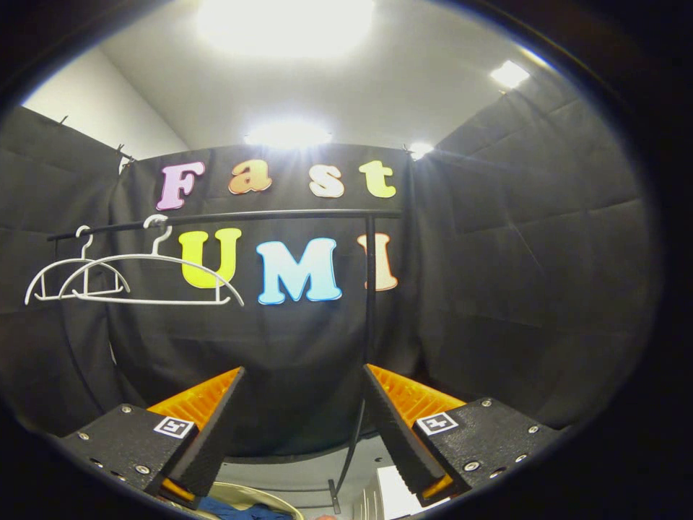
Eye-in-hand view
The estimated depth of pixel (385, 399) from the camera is 4.1 in.
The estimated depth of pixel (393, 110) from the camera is 83.1 in.
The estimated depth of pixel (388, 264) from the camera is 42.4 in.
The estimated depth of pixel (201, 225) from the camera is 38.1 in.
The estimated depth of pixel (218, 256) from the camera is 37.6 in.
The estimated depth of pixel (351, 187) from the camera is 46.1 in.
